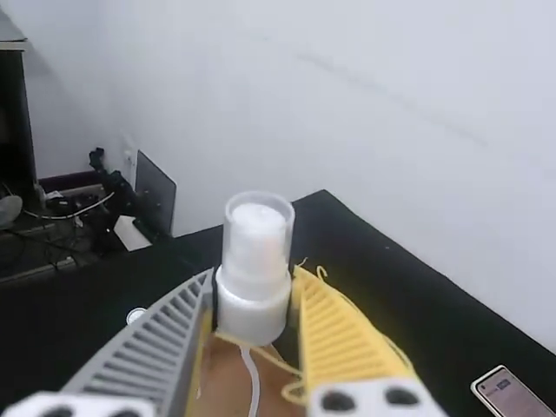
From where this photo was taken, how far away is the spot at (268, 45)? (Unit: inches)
The camera is 30.8 inches from the spot at (268, 45).
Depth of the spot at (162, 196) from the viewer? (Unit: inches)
It's 52.8 inches away.
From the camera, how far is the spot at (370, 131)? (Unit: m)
Its depth is about 0.671 meters.
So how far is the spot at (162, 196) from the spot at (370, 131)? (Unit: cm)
It comes to 86.3 centimeters.
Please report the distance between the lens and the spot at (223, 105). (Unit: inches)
Depth: 37.3 inches.
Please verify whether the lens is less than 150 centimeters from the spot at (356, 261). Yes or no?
yes
